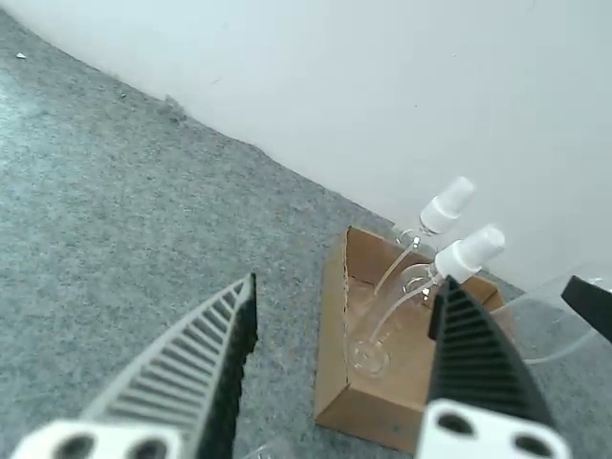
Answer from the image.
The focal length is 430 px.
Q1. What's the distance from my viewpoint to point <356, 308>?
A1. That's 38 cm.

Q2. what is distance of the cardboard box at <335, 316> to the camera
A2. I'd estimate 31 cm.

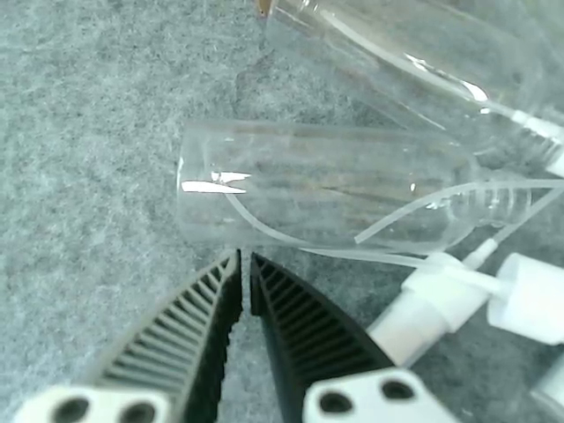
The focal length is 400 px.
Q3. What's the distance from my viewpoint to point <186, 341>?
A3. That's 9 cm.

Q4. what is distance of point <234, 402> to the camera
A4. I'd estimate 15 cm.

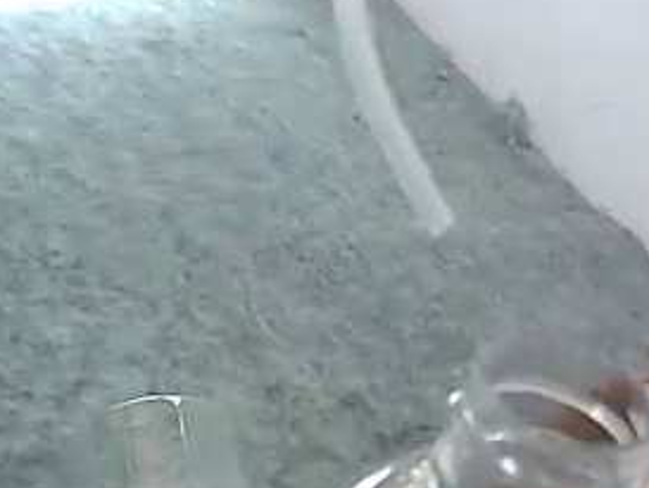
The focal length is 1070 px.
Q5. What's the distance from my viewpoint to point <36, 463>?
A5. That's 30 cm.

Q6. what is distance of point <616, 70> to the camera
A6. I'd estimate 59 cm.

